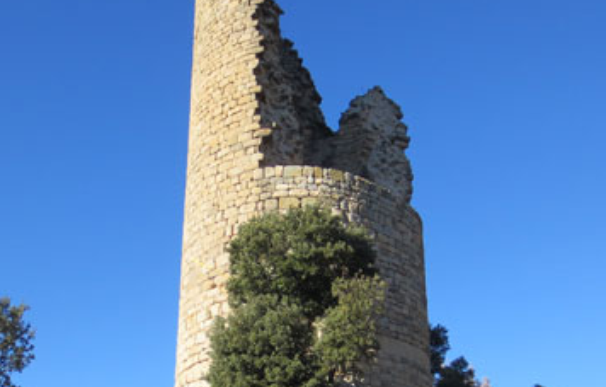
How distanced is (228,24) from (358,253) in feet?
19.1

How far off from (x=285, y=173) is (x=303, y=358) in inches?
157

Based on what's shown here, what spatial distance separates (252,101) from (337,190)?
2394mm

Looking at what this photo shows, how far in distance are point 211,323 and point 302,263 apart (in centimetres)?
203

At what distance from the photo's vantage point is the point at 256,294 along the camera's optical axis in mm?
12246

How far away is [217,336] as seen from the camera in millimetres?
11697

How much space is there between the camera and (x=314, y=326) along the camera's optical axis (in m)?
11.9

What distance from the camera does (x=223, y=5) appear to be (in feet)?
52.4

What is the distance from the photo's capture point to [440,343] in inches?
812

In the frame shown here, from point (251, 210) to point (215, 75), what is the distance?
326 centimetres

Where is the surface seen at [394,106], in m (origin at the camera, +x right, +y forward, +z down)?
(2.07, 17.61, -1.96)

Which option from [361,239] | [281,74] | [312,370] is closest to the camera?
[312,370]

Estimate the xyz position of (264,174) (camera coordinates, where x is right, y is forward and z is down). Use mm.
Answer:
(-690, 13896, -330)

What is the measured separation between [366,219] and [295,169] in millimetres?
1574

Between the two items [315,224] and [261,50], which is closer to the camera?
[315,224]

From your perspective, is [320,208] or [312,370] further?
[320,208]

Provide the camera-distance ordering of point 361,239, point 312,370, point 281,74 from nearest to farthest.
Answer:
point 312,370, point 361,239, point 281,74

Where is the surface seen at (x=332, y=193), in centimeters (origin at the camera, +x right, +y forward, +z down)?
(53, 1376, 1)

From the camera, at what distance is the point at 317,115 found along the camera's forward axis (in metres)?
17.3

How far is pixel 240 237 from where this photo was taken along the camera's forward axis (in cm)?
1285

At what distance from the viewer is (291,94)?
1528 centimetres

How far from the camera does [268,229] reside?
495 inches

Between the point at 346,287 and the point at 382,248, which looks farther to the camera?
the point at 382,248
